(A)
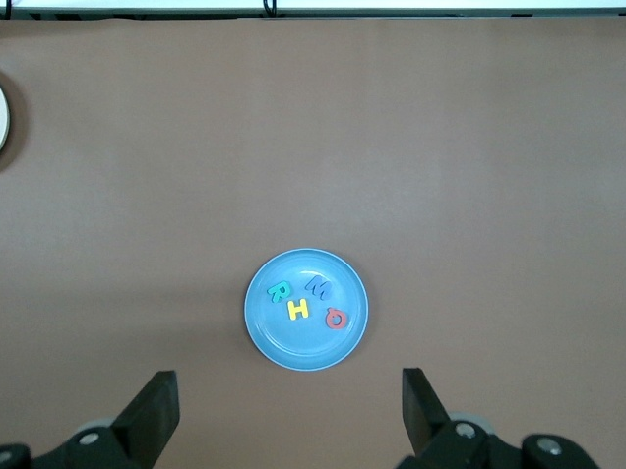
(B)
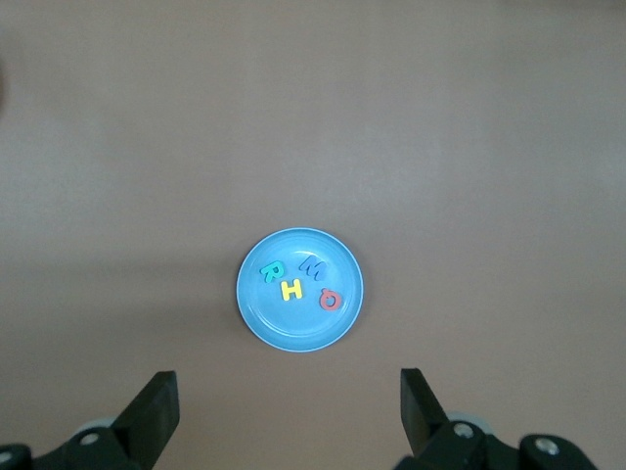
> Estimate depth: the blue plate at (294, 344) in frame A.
24.8 in.
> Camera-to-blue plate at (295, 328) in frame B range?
24.3 in.
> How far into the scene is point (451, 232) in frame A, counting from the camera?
25.1 in.
